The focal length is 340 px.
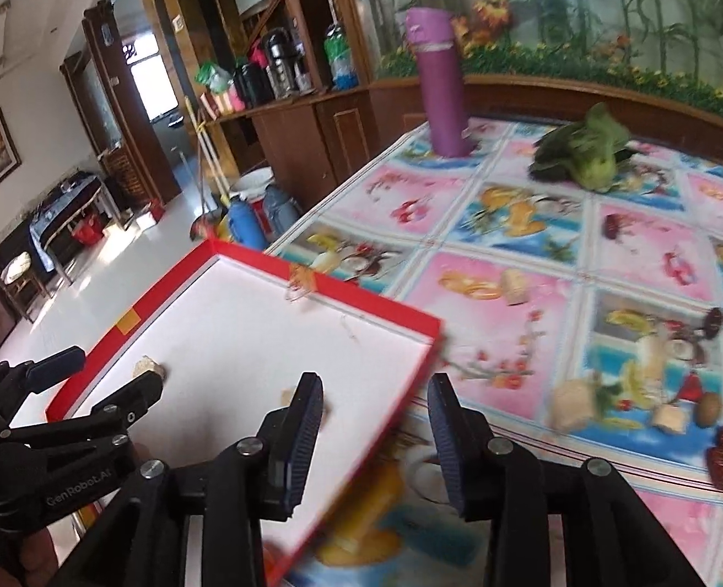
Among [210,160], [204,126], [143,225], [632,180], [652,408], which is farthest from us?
[143,225]

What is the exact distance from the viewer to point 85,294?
2.17 m

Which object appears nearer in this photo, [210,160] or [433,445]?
[433,445]

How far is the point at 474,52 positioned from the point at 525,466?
135.4 centimetres

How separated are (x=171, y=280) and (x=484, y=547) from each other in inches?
13.34

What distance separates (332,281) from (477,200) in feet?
0.66

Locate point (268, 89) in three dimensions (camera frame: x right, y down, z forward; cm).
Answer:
(-47.1, -100.8, 141.9)

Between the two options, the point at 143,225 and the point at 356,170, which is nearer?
the point at 356,170

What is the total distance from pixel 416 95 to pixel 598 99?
2.283 feet

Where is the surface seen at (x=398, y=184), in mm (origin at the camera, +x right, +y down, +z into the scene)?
(46, -138, 414)

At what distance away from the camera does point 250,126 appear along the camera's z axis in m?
1.87

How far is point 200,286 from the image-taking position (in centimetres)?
31.8

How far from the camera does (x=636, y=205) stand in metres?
0.28

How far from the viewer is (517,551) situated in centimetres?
4.4

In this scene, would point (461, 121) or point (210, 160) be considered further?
point (210, 160)

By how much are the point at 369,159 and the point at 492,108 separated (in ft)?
2.00

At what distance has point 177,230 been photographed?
245.4cm

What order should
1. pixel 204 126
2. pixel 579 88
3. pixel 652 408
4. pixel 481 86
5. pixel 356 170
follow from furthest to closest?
pixel 204 126 → pixel 356 170 → pixel 481 86 → pixel 579 88 → pixel 652 408

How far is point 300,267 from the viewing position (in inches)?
10.36

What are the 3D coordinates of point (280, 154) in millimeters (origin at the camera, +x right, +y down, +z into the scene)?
(-407, -687, 1552)

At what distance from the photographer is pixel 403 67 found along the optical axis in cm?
115.6

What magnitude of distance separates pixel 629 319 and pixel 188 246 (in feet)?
8.02

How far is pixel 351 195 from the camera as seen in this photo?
15.64 inches
